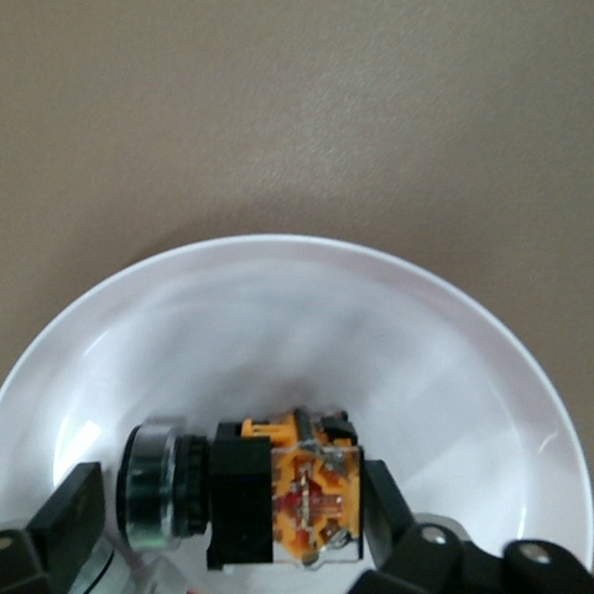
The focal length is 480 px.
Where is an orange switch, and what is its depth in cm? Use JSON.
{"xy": [265, 495], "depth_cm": 13.2}
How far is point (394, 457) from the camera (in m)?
0.15
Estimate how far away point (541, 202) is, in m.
0.15
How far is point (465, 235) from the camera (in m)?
0.15
